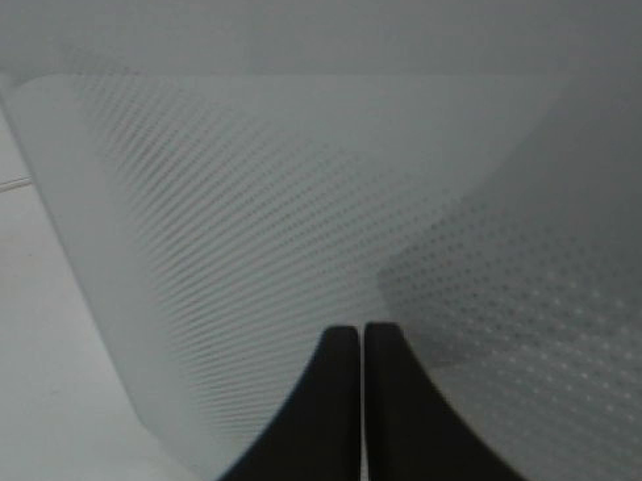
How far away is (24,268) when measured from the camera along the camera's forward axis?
0.421 meters

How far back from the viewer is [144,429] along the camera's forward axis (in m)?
0.327

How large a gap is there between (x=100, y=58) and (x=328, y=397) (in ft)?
0.344

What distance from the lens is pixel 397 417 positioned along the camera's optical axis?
8.7 centimetres

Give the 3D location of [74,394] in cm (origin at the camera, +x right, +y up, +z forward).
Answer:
(-12.4, -7.8, 34.5)

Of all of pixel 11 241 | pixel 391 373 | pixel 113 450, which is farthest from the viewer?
pixel 11 241

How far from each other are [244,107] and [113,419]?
248mm

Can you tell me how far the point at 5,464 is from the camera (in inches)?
12.62

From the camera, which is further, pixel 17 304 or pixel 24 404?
pixel 17 304

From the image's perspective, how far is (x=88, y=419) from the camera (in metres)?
0.334

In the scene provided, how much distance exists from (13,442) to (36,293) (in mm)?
102

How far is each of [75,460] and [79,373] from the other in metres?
0.051

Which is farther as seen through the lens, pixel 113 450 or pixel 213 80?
pixel 113 450

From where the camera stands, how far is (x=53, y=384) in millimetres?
352

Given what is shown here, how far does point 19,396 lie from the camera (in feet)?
1.146

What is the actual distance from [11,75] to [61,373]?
0.679 feet

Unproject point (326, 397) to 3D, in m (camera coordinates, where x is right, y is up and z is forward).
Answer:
(0.001, -0.022, 0.092)

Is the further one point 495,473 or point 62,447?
point 62,447

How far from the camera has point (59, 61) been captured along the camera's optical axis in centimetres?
16.9

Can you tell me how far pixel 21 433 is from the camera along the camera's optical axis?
0.332 m

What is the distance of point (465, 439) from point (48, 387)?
31.7 cm

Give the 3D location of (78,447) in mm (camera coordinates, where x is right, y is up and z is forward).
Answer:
(-114, -97, 323)

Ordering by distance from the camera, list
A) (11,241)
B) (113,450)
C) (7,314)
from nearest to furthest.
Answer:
(113,450)
(7,314)
(11,241)
